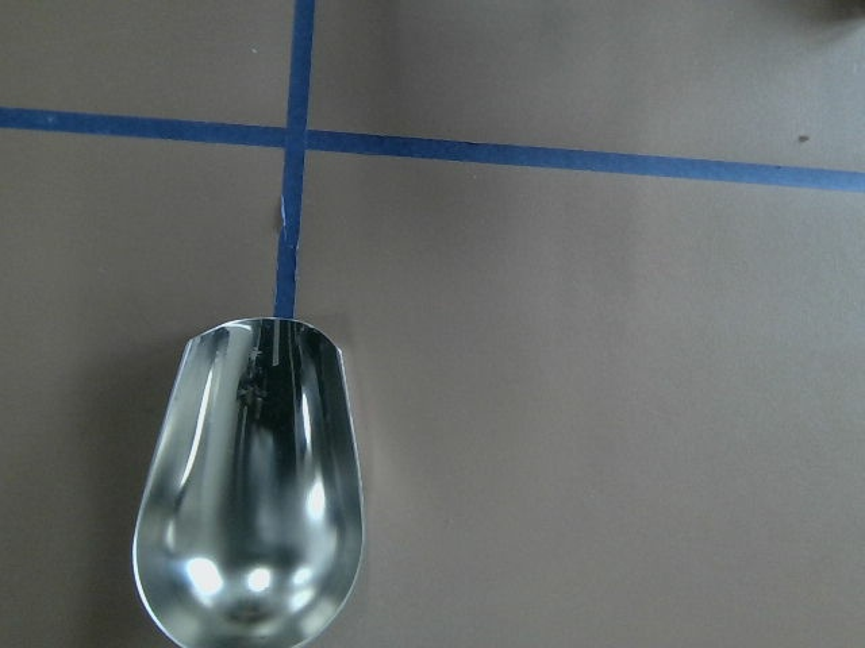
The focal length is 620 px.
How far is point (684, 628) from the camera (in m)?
0.322
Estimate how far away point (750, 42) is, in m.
0.326
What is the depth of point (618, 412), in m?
0.321
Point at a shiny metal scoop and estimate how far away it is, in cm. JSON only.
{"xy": [248, 546], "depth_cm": 28.2}
